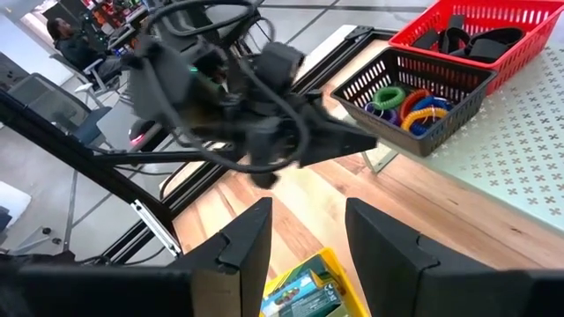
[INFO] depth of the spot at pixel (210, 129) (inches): 12.0
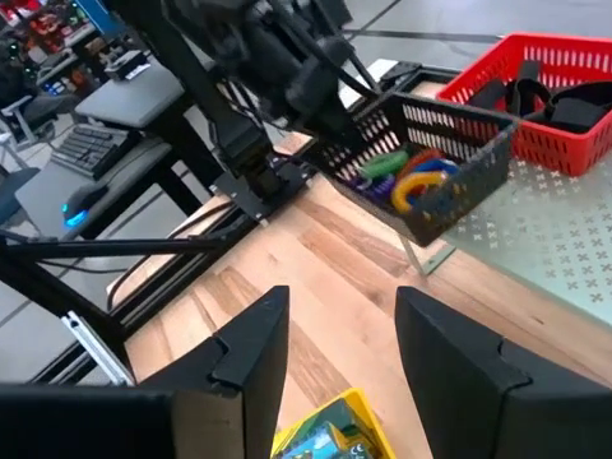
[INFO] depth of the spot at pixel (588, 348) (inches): 14.9
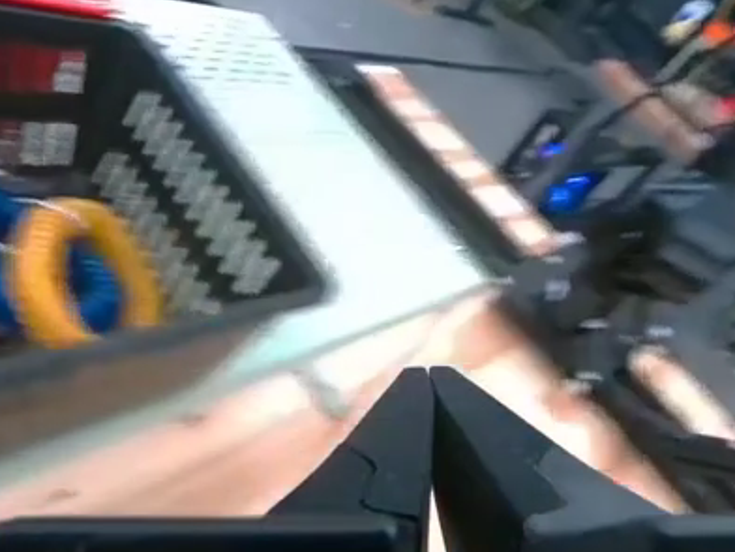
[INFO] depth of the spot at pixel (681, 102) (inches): 64.6
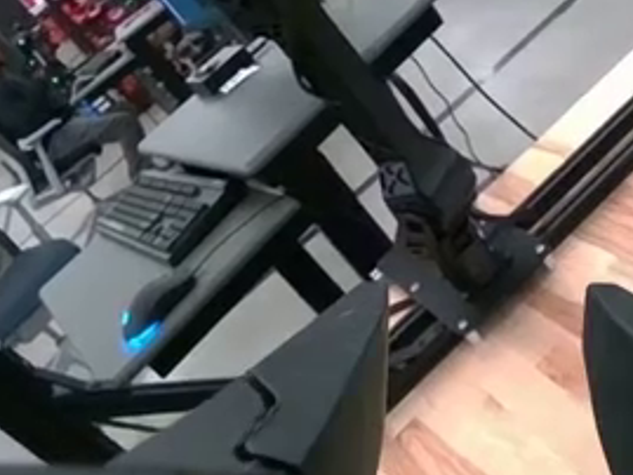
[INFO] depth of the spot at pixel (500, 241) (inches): 30.4
